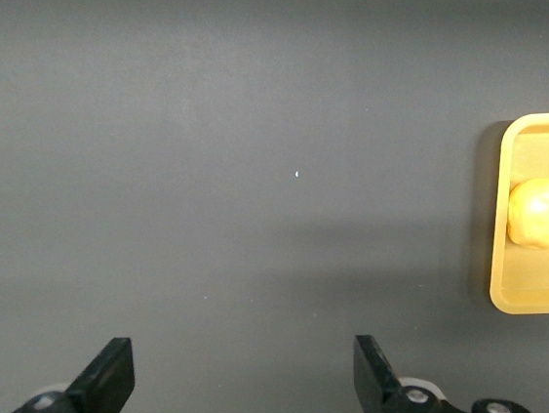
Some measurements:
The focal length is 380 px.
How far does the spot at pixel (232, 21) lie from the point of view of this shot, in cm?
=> 48.2 cm
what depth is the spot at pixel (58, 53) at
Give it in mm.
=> 490 mm
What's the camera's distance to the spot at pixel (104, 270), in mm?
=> 538 mm
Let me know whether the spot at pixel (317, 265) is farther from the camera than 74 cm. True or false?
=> false
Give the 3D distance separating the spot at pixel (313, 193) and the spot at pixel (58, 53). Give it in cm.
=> 38.3 cm
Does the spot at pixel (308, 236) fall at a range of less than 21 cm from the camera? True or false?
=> false
